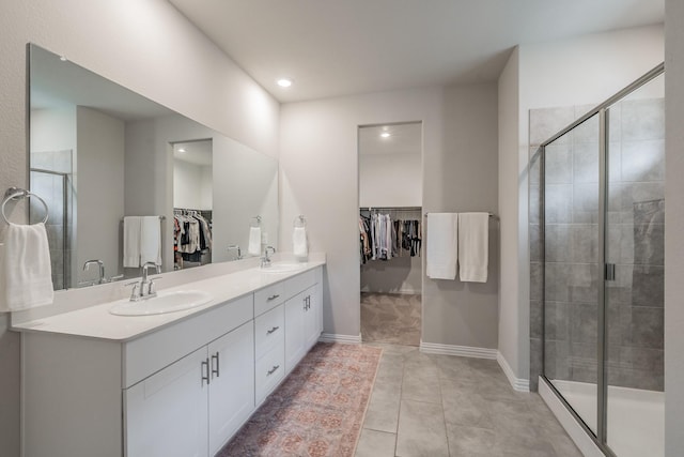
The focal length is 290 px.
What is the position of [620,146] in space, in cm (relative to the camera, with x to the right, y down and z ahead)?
(164, -48, 170)

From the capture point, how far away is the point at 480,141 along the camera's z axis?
2775 millimetres

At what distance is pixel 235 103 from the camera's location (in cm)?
249

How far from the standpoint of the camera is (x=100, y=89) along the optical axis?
1429 millimetres

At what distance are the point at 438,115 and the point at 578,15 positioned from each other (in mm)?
1172

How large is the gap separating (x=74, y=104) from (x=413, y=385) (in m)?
2.72

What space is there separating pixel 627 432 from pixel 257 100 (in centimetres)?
355

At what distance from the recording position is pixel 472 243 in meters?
2.73

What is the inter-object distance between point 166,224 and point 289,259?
1560 millimetres

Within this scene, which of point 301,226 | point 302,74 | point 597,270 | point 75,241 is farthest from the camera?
point 301,226

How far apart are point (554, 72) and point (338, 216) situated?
215cm

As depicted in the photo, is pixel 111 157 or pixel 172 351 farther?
pixel 111 157

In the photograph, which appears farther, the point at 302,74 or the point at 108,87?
the point at 302,74

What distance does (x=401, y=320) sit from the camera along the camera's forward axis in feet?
12.6

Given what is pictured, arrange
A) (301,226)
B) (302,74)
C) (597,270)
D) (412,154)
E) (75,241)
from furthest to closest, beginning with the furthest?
(412,154) → (301,226) → (302,74) → (597,270) → (75,241)

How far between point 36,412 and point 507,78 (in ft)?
11.6

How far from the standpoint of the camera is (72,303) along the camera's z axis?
1.31 metres

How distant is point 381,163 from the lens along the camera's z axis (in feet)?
17.8

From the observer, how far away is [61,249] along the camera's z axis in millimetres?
1281

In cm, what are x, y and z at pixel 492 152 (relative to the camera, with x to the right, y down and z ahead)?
(143, -72, 275)

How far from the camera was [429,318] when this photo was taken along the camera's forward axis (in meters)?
2.90

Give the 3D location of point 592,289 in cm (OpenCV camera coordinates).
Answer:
(156, 38, 180)

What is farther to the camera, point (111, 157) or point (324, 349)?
point (324, 349)
